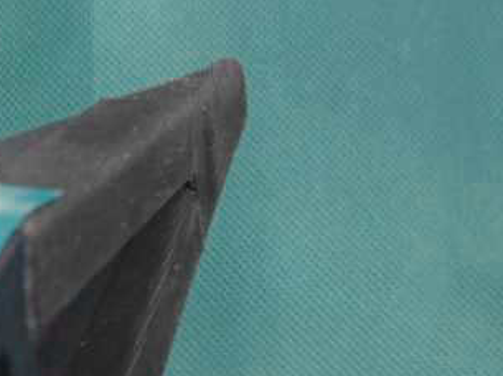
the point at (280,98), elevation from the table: 0 millimeters
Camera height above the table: 243 millimeters
